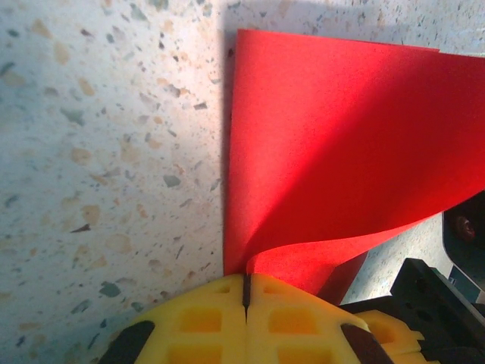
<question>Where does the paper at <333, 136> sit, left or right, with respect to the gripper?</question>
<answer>Pretty sure it's right.</answer>
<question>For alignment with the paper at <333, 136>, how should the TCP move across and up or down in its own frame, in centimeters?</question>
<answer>You'd move 2.5 centimeters right and 4.5 centimeters up.</answer>
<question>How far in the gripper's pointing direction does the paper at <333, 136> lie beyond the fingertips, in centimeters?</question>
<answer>The paper at <333, 136>: 1.7 centimeters.</answer>
